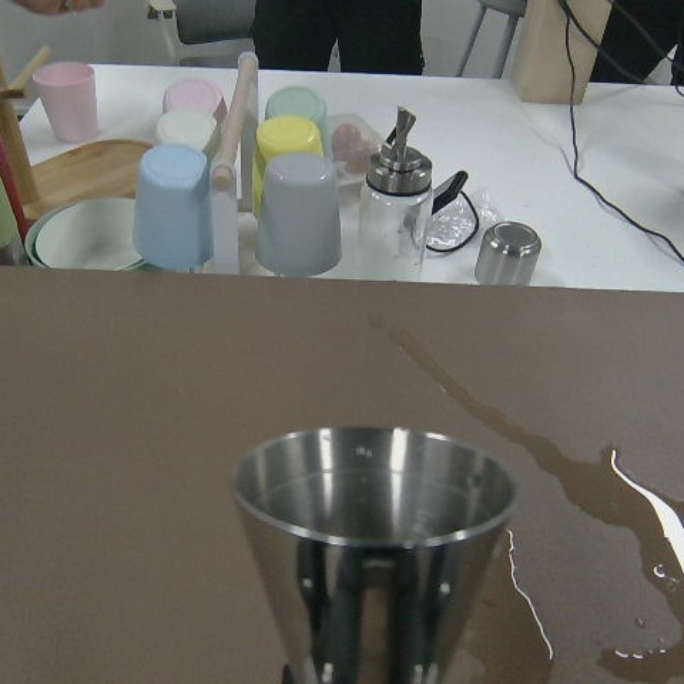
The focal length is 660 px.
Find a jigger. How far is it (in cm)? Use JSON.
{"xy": [399, 573], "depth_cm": 16.9}
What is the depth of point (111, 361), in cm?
43.4
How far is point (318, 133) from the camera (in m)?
0.56
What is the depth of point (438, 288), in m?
0.50
